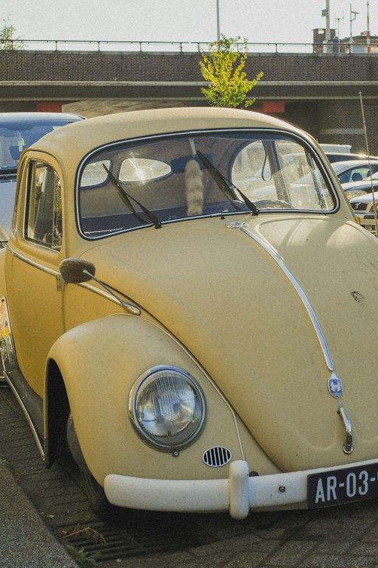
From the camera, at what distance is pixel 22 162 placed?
6085 mm

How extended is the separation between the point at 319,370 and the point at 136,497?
832 mm

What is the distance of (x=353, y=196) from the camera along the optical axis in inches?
713

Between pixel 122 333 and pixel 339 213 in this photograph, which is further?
pixel 339 213

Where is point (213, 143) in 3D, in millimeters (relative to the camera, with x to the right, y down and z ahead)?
(120, -700, 5196)

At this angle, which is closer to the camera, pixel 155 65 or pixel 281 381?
pixel 281 381

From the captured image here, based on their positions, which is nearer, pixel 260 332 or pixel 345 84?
pixel 260 332

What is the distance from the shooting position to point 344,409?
398 centimetres

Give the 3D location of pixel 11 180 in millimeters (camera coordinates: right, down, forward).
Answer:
(-1565, -914, 9287)

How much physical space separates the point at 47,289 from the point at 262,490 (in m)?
1.84

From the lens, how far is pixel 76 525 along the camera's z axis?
438cm

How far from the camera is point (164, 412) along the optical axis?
3.89 meters

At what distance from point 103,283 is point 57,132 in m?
1.42

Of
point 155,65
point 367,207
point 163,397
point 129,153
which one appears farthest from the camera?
point 155,65

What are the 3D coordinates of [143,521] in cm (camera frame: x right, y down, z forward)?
(-18, 95, 435)

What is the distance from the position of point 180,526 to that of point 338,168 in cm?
1816

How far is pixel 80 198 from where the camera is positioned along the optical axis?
508 centimetres

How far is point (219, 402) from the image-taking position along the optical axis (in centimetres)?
398

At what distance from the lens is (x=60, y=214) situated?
5166 mm

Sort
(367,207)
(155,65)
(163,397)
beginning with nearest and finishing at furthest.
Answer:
(163,397), (367,207), (155,65)

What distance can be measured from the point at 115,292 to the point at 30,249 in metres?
1.24

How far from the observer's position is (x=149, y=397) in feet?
12.8

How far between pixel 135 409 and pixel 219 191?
60.6 inches
